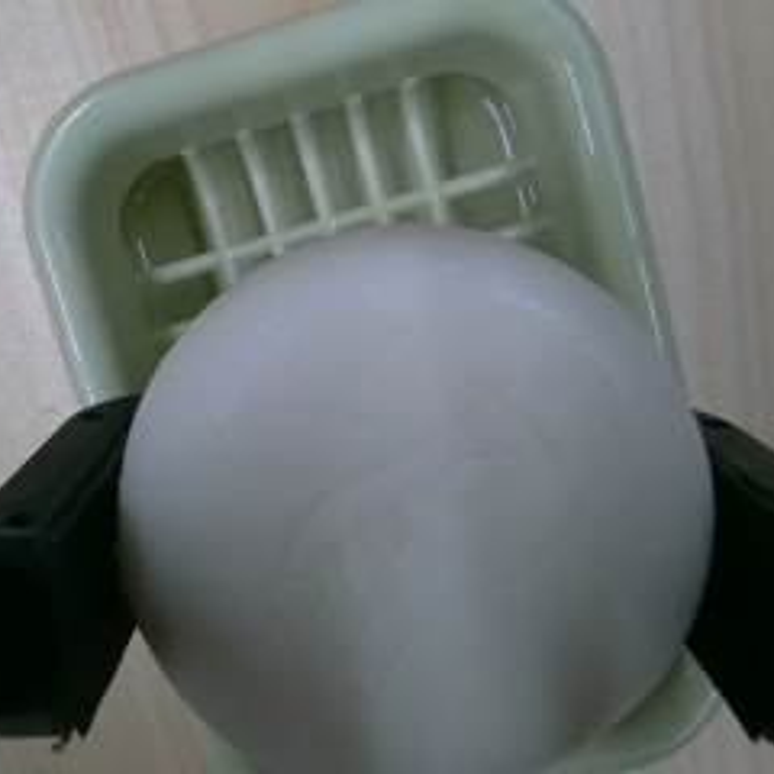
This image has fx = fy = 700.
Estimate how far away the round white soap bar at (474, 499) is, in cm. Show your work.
Actual span ≈ 6.0 cm
Opposite edges: (124, 499), (707, 499)
Span in the image = 707 - 124 = 583 px
Depth = focal length * actual span / span in the image = 700 * 6.0 / 583 = 7.2 cm
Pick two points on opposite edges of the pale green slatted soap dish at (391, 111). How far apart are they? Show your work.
Actual span ≈ 8.3 cm
Opposite edges: (27, 217), (631, 170)
Span in the image = sqrt((631 - 27)^2 + (217 - 170)^2) = 606 px
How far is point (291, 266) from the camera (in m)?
0.069
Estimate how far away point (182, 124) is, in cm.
9.8
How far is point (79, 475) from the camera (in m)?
0.072
